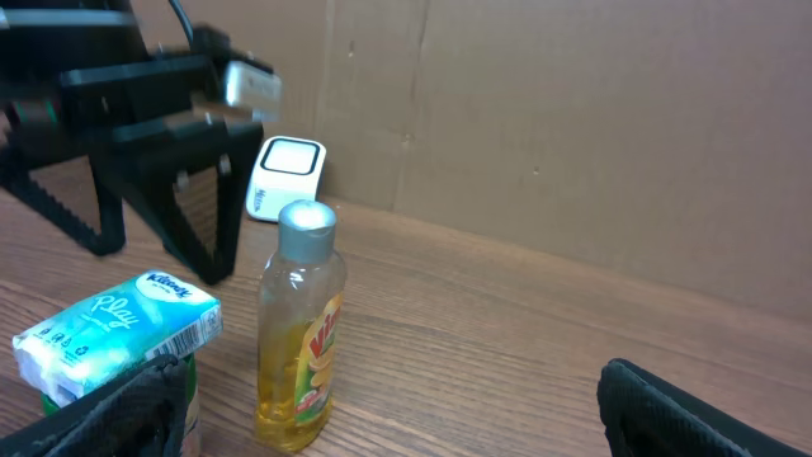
Q1. A sideways reach starts at the yellow bottle at column 306, row 271 and ends at the mint-green packet at column 150, row 317. Which image direction is that, right or left?
[A] right
[B] left
A1. [B]

Q2. If this photo were flipped vertically, which side of the yellow bottle at column 306, row 271 would the mint-green packet at column 150, row 317 appear on, left or right?
[A] right
[B] left
A2. [B]

